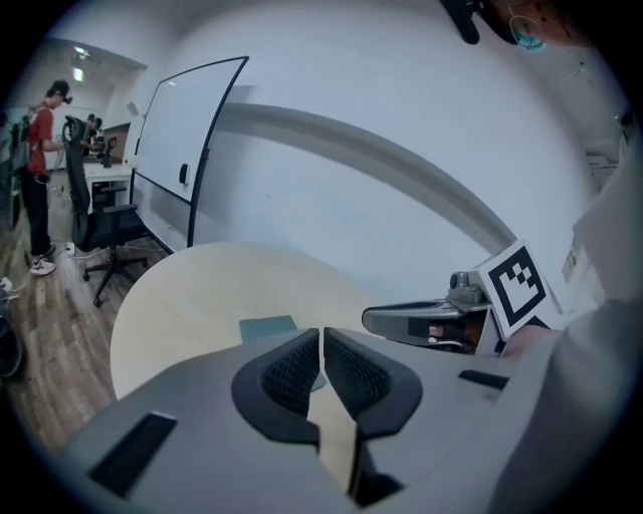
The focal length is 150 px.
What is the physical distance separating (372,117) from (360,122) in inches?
2.84

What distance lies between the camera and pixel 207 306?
1.168 feet

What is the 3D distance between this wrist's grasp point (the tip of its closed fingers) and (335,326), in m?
0.432

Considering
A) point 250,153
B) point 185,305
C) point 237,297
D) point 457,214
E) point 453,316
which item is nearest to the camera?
point 453,316

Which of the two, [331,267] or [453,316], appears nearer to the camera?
[453,316]

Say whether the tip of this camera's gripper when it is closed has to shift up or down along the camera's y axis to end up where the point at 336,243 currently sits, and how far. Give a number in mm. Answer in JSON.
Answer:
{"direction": "up", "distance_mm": 130}

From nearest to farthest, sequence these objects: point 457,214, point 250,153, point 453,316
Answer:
point 453,316, point 457,214, point 250,153

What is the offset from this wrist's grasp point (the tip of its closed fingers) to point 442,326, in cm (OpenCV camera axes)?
(10.7, 1.5, 0.4)

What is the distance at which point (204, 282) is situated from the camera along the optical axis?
1.389 ft

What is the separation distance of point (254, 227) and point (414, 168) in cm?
112.5

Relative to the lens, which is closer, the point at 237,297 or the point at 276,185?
the point at 237,297

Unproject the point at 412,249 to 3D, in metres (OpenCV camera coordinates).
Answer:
(0.568, -0.037, 0.860)

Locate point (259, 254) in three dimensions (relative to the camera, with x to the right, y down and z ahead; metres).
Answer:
(-0.311, -0.005, 0.738)

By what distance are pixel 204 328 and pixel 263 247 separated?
572 mm

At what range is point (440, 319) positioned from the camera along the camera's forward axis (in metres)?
0.115

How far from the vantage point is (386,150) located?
2.364 feet

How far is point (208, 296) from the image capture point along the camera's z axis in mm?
386

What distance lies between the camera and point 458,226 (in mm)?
755

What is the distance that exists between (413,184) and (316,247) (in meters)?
0.715

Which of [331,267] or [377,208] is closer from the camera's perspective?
[377,208]

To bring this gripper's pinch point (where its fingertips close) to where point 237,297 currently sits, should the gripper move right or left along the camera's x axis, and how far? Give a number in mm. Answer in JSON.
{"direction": "left", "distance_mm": 273}

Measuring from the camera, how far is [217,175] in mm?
1014

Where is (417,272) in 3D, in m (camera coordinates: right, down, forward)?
(0.626, 0.112, 0.887)

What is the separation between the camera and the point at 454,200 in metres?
0.724

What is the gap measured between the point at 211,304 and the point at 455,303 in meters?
0.529

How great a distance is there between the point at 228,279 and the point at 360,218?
0.757m

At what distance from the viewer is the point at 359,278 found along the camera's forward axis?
3.209 ft
